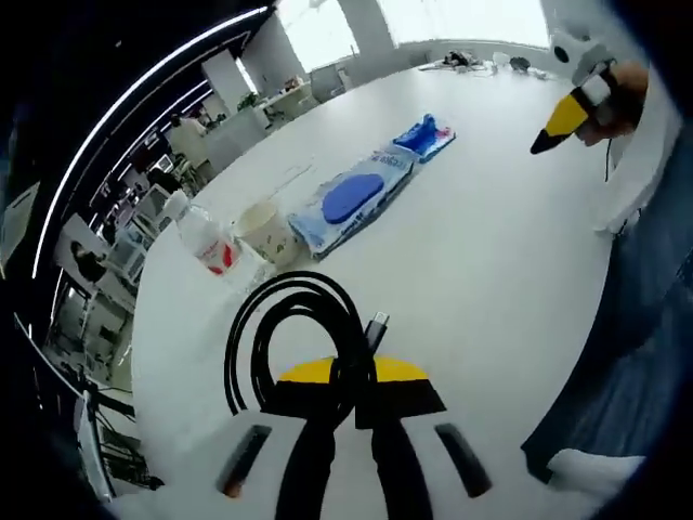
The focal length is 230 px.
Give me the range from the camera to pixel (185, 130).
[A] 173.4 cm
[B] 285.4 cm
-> [A] 173.4 cm
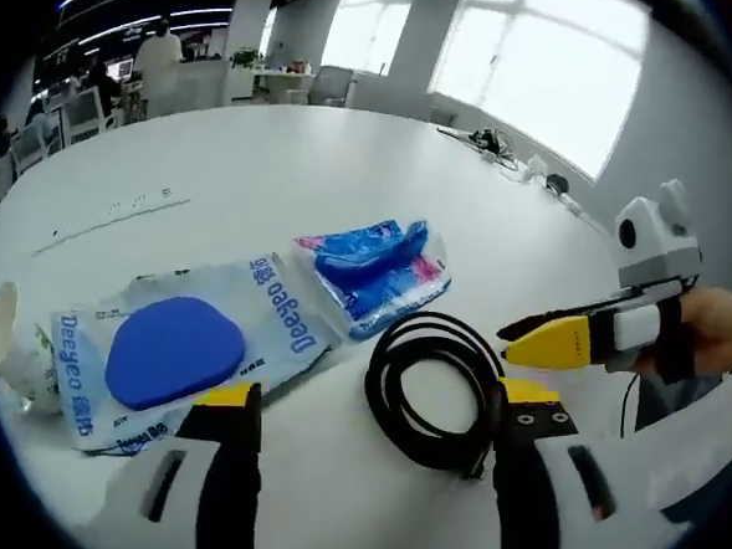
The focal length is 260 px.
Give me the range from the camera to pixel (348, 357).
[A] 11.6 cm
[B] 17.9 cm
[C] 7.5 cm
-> [B] 17.9 cm
